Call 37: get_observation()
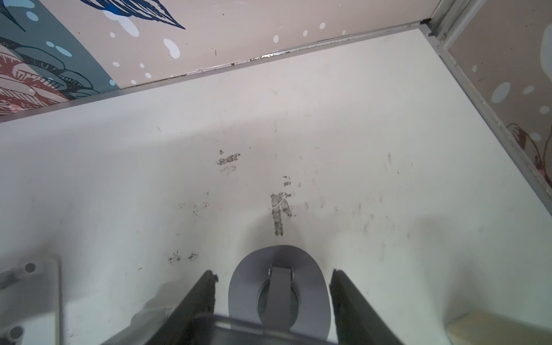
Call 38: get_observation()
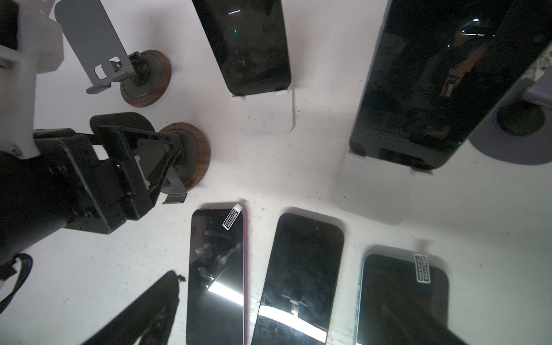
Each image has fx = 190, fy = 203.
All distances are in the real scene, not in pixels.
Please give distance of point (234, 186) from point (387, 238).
roughly 18.0 cm

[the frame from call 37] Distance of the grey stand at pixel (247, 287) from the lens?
roughly 16.3 cm

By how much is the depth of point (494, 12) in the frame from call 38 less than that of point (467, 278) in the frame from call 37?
10.6 cm

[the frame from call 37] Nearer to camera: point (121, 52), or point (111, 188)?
point (111, 188)

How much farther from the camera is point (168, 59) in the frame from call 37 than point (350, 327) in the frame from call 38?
12.1 cm

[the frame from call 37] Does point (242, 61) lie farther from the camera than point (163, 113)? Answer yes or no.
yes

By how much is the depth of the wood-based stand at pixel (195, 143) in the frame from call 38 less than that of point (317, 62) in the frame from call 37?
5.0 cm

